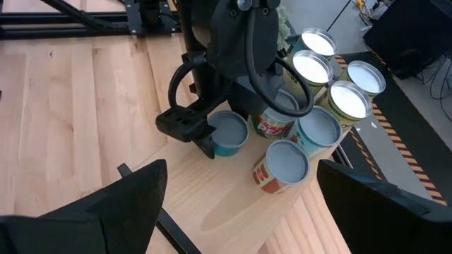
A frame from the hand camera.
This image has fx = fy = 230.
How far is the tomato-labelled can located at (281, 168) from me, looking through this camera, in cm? Approximately 30.8 centimetres
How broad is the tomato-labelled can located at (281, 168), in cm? Approximately 8.1 centimetres
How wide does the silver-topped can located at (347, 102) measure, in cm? Approximately 6.4 centimetres
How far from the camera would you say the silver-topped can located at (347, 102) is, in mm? Approximately 332 millimetres
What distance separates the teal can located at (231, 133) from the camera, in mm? Approximately 348 millimetres
